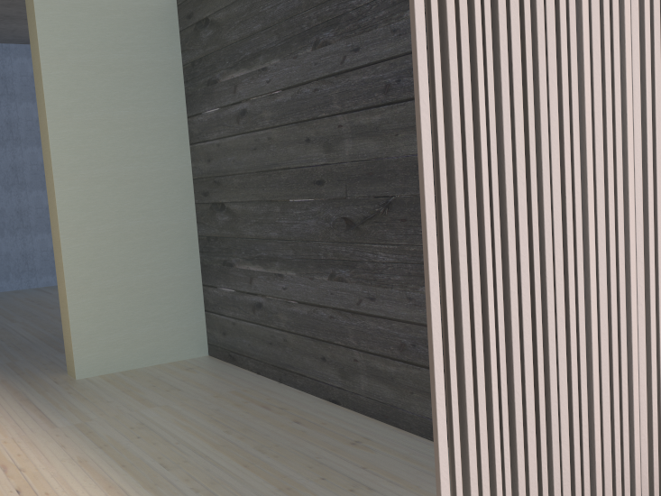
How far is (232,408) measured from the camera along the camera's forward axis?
12.1 feet

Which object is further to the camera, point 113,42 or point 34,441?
point 113,42

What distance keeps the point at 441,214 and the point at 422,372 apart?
1.78m

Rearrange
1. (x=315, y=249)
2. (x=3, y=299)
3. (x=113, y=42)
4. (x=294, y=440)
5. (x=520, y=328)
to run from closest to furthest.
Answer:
(x=520, y=328), (x=294, y=440), (x=315, y=249), (x=113, y=42), (x=3, y=299)

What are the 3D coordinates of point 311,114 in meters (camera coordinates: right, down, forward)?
(-0.08, -0.58, 3.55)

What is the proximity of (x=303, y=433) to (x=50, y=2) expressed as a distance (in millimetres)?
2741

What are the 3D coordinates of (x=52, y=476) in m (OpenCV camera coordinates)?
(-1.02, 0.84, 2.96)

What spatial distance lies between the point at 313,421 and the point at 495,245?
2.16m

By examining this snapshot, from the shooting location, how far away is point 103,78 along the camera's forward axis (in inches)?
179

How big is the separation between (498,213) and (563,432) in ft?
1.50

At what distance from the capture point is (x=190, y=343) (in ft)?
16.0

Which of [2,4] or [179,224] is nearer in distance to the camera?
[179,224]

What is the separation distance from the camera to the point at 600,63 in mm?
1512

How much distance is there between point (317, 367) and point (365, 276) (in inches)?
25.8

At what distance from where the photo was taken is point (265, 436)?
128 inches

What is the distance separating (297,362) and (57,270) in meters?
1.61

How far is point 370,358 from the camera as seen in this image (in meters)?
3.34

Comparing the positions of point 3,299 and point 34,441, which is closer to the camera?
point 34,441

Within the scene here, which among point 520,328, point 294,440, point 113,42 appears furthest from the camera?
point 113,42

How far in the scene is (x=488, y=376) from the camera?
142 cm

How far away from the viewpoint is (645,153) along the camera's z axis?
161 centimetres

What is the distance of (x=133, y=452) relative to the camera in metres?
3.17

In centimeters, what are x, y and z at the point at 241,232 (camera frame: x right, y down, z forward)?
(-48, -8, 432)
